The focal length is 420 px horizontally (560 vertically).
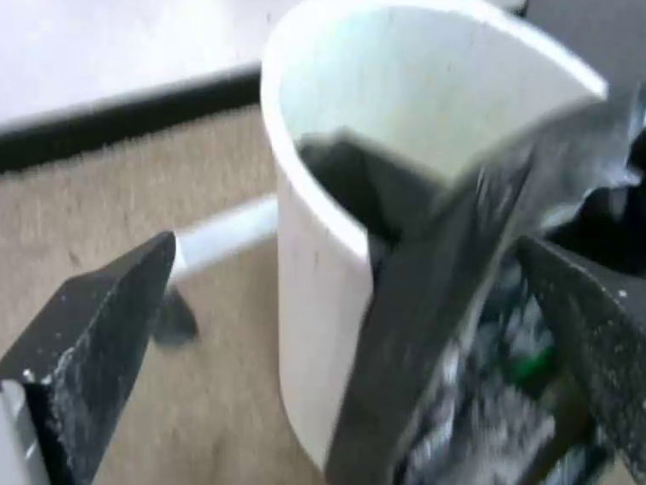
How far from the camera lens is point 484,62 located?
0.351 meters

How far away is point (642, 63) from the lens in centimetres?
81.8

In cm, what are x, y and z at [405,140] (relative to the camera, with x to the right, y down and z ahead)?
(7.6, -7.1, 39.0)

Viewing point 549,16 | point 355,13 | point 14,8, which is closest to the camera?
point 355,13

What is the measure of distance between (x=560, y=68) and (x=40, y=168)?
1.926 ft

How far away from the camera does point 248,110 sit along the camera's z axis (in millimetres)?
675

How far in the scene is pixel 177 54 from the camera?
56.4 cm

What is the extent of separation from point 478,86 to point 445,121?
1.37 inches

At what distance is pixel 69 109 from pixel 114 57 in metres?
0.076

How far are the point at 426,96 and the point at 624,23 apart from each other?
2.310 ft

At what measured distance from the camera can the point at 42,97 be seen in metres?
0.495

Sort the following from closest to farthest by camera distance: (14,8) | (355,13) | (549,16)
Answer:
(355,13)
(14,8)
(549,16)

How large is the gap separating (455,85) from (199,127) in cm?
40.3

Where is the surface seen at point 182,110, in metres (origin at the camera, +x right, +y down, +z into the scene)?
(-0.205, -0.145, 0.608)

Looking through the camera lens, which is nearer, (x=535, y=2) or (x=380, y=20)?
(x=380, y=20)

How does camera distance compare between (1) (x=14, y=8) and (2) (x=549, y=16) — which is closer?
(1) (x=14, y=8)

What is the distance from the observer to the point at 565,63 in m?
0.320

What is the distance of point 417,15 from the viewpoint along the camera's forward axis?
1.121 ft

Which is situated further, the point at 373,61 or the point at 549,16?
the point at 549,16

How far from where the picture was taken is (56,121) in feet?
1.702

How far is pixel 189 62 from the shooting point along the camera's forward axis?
581 mm

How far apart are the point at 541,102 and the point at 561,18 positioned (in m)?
0.724

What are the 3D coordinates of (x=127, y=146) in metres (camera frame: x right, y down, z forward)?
(-0.275, -0.101, 0.579)
